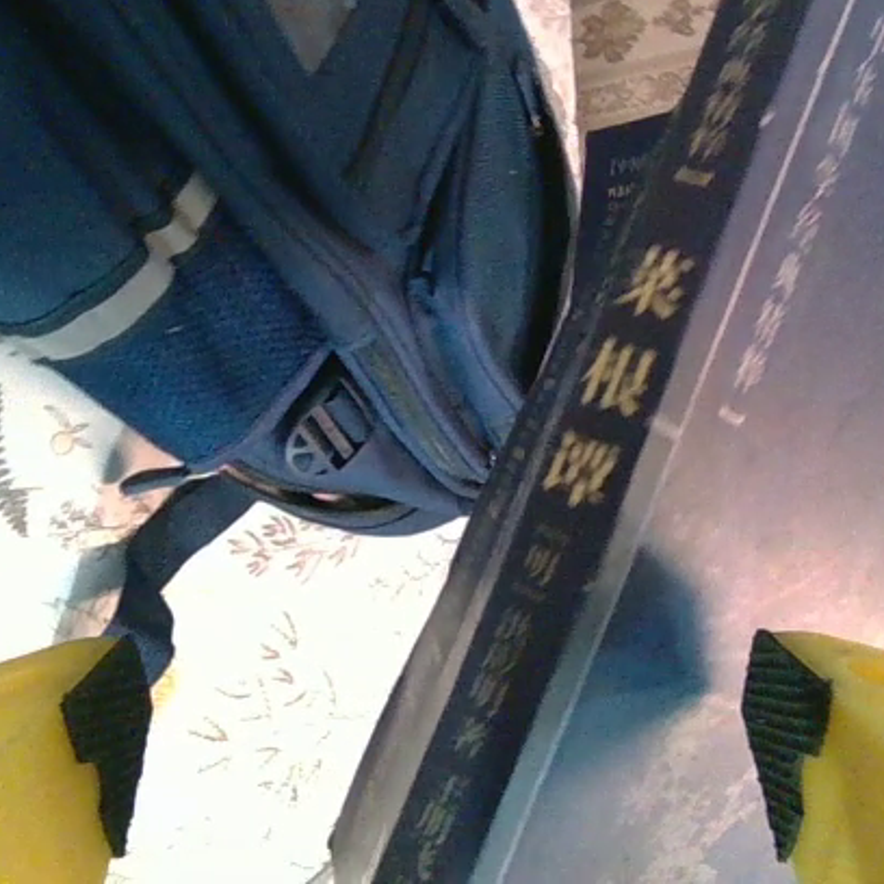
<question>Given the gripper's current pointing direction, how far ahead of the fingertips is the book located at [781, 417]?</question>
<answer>Around 0.9 centimeters to go.</answer>
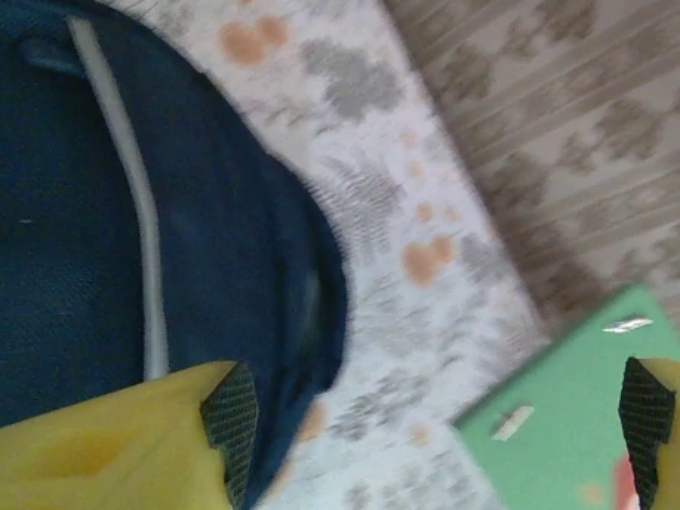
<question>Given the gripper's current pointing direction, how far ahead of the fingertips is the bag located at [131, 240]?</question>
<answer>Around 14.8 centimeters to go.</answer>
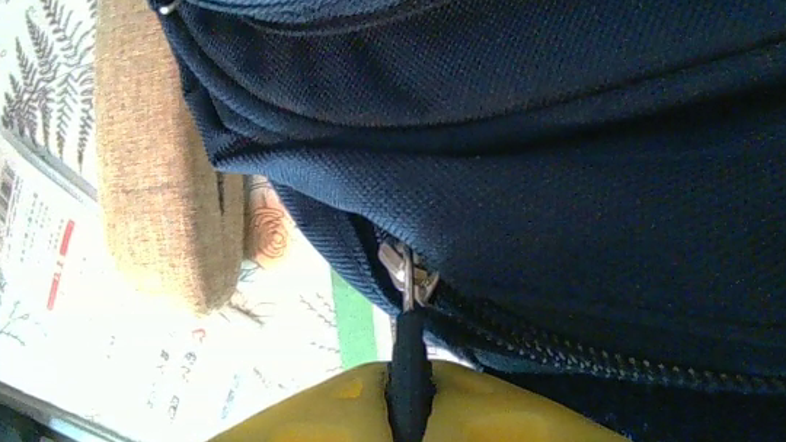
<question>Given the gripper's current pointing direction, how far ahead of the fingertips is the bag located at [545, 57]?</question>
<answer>Around 2.1 centimeters to go.</answer>
